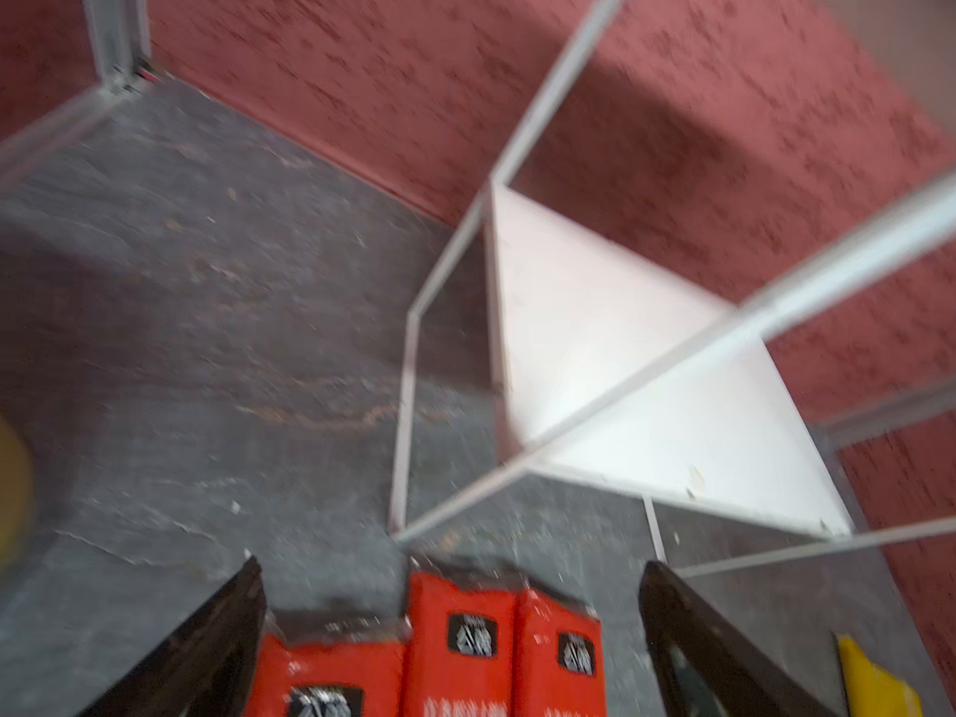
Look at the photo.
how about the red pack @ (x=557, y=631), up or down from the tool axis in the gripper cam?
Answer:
Down, toward the red pack @ (x=557, y=631).
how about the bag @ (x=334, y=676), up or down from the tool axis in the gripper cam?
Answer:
Down, toward the bag @ (x=334, y=676).
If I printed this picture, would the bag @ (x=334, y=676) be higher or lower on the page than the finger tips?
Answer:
The bag @ (x=334, y=676) is lower in the picture.
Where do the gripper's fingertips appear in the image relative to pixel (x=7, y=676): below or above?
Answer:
The gripper's fingertips appear above pixel (x=7, y=676) in the image.
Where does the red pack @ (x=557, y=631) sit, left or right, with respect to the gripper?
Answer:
I'm going with right.
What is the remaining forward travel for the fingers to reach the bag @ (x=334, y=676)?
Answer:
Close to 2.6 inches.
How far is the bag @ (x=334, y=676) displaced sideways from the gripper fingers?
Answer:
Roughly 2.5 inches left for the bag @ (x=334, y=676).
